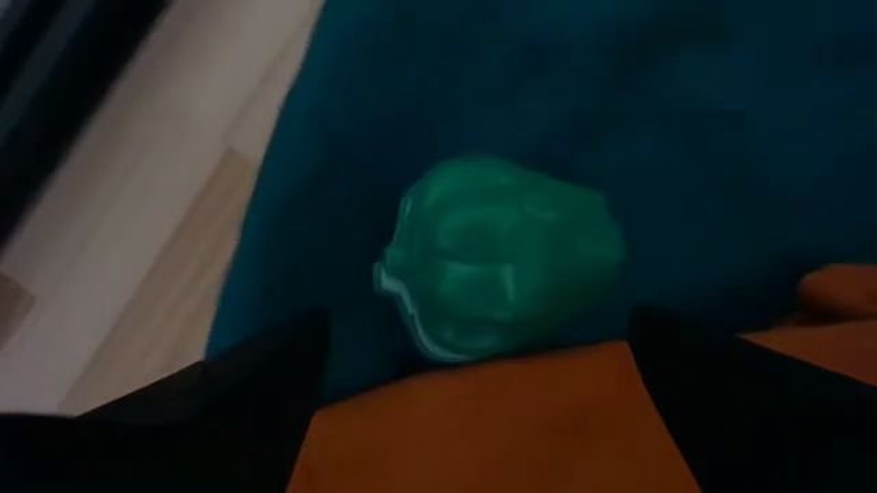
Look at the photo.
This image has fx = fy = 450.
(1) Would the gripper still be short of the teal cloth at pixel [658, 125] after advancing 0.02 m in the direction it points? (Y/N)
Solution: Y
(2) Which horizontal and vertical shift centers the end effector on the teal cloth at pixel [658, 125]?
Solution: right by 0.051 m / up by 0.046 m
